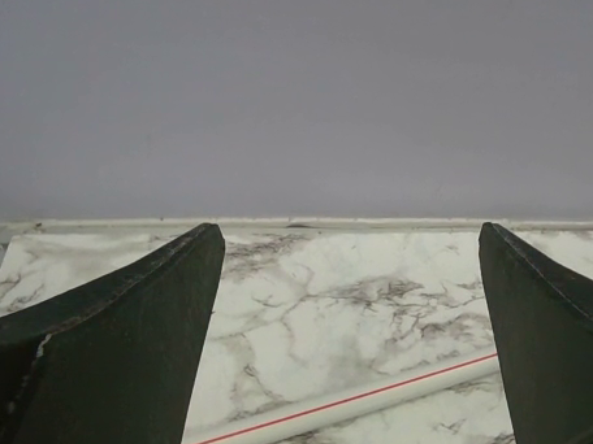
Projected onto the approach axis, the distance from the fingertips to the white pipe at (246, 434) comes to 25 mm.
Horizontally, the white pipe at (246, 434) is offset from the gripper to the left.
